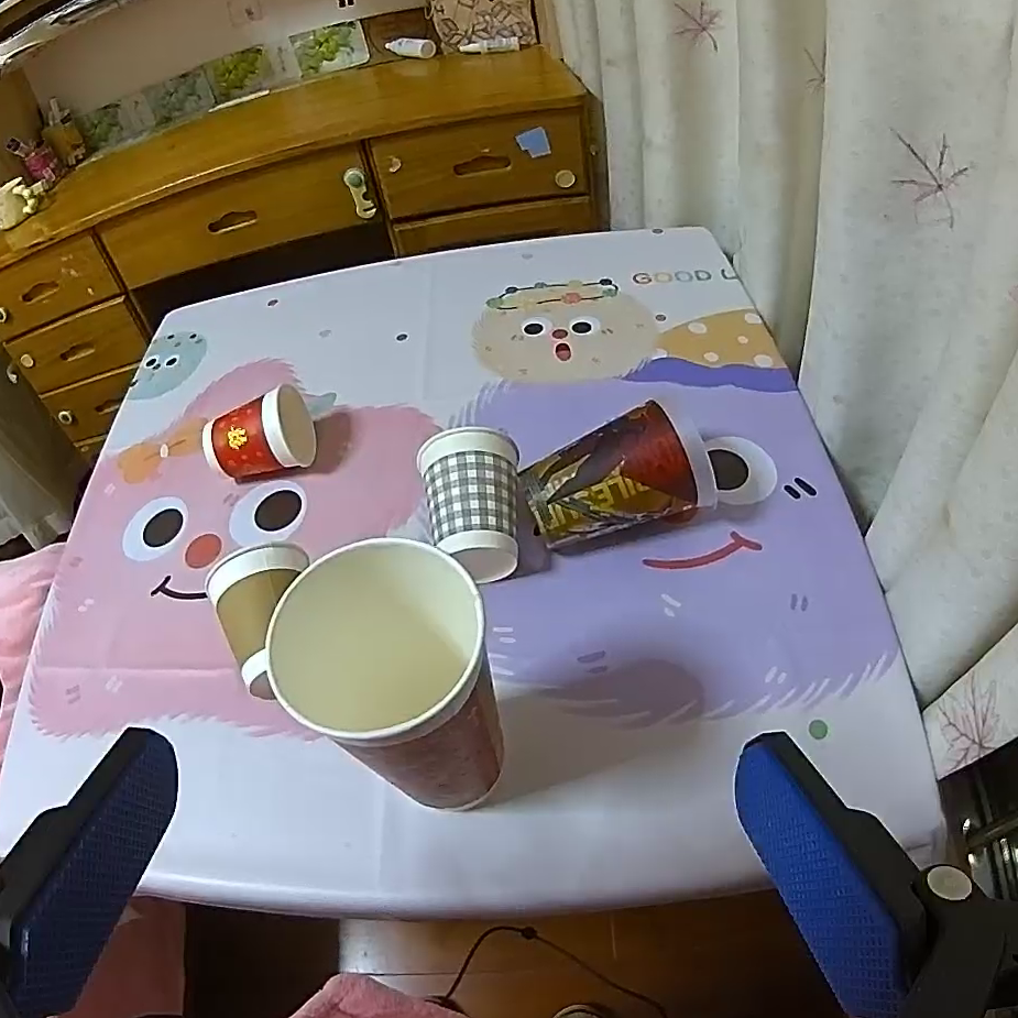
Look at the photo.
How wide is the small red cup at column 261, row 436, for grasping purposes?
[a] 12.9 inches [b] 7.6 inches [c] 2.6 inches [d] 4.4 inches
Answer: c
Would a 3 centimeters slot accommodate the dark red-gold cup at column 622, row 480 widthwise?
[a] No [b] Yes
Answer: a
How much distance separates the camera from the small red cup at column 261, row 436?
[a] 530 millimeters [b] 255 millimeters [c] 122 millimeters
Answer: a
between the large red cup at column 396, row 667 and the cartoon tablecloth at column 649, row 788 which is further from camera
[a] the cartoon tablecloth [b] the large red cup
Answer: a
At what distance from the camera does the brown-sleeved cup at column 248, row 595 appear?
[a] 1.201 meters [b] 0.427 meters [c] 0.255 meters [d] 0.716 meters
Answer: b
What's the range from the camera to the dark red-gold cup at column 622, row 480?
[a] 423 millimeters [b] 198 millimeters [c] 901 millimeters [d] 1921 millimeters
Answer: a
